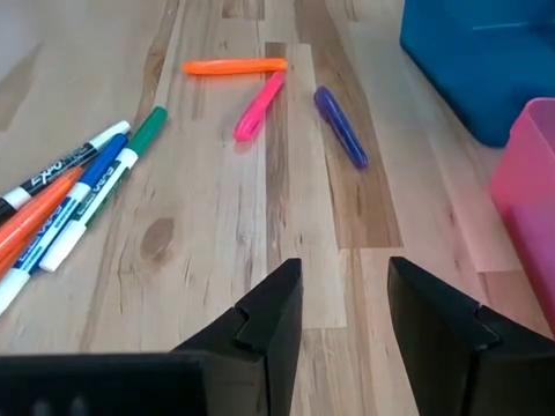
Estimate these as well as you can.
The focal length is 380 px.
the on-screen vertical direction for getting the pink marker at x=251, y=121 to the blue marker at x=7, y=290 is down
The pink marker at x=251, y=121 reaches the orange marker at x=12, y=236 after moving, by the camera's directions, 12cm to the left, 8cm down and 8cm back.
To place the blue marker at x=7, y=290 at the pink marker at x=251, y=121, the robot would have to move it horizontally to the right in the image.
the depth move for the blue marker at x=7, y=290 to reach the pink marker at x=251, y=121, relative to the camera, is farther
